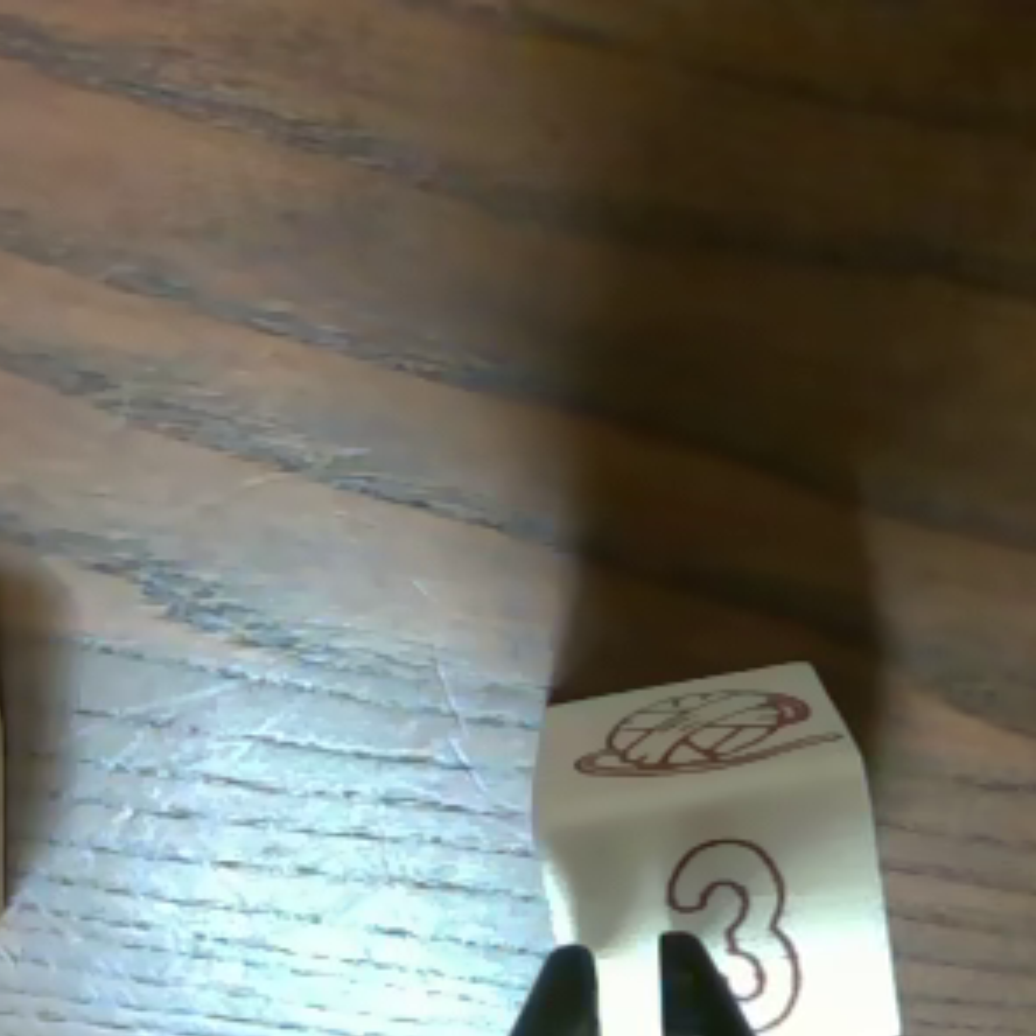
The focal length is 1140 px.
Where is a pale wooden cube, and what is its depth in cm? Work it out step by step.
Position in the image: (715, 841)
Endpoints: (546, 902), (877, 847)
Size in the image = sqrt((877 - 546)^2 + (902 - 847)^2) = 336 px
True size ≈ 3.2 cm
Depth = focal length * true size / size in the image = 1140 * 3.2 / 336 = 10.9 cm
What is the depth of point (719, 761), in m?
0.109
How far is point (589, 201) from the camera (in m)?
0.114
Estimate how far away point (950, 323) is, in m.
0.118
